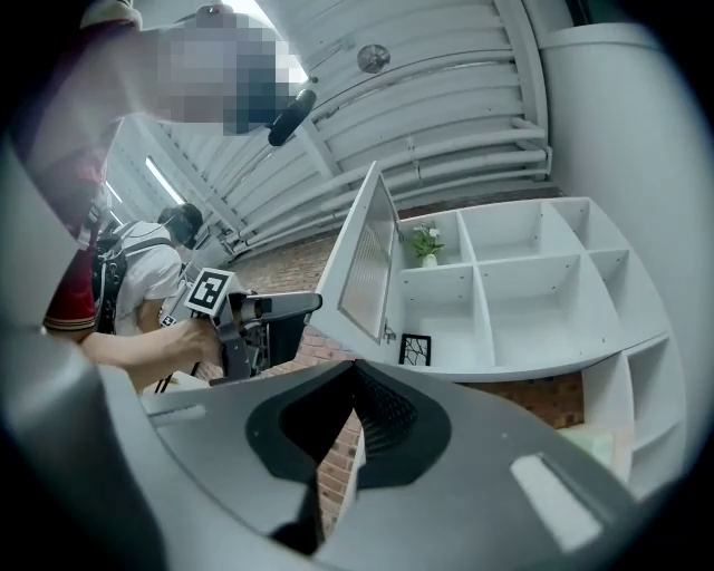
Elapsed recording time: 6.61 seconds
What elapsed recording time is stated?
6.61 seconds
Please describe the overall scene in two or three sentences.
The wide-angle view shows an indoor space with a white shelving unit, brick surfaces and a white ceiling with exposed pipes. A person whose face is pixelated holds a gripper device bearing a black-and-white square marker, and another person in a white top is visible behind. The dark jaws of a gripper appear in the foreground.
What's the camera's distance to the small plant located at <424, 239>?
Estimated at 737 mm.
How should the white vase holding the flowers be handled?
Grip it gently and keep it upright.
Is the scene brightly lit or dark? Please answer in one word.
Bright
